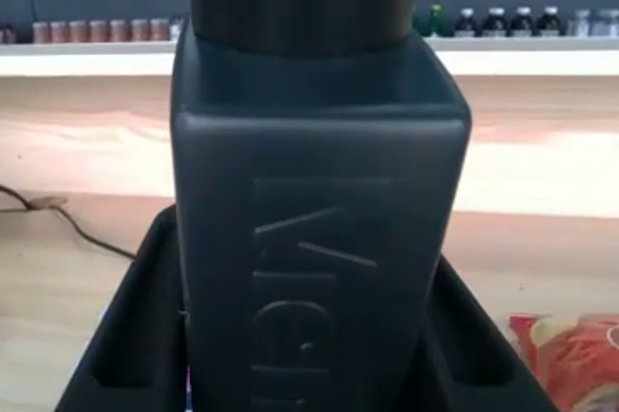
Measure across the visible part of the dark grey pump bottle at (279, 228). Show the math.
Physical span ≈ 3.4 cm
Opposite edges: (180, 228), (445, 228)
Span in pixels = 445 − 180 = 265 px
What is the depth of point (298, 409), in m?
0.091
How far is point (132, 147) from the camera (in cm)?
64.5
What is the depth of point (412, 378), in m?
0.091
